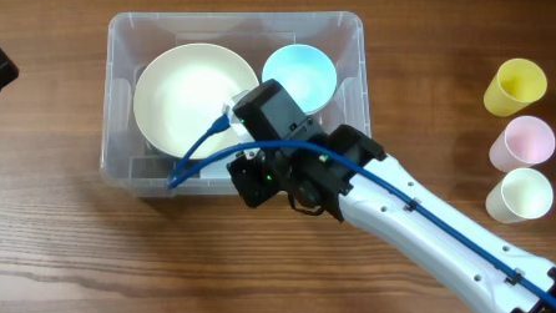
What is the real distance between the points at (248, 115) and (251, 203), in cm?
14.2
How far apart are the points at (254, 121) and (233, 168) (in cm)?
10.8
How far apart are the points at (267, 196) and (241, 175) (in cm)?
4.4
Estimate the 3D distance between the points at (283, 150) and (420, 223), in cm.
16.3
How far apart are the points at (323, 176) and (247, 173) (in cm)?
18.1
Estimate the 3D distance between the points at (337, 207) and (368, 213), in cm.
3.9
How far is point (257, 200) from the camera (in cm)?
70.2
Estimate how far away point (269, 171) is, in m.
0.660
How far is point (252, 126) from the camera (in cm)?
60.5
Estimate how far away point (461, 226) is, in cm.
46.9
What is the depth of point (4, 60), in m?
0.621
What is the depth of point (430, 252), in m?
0.468
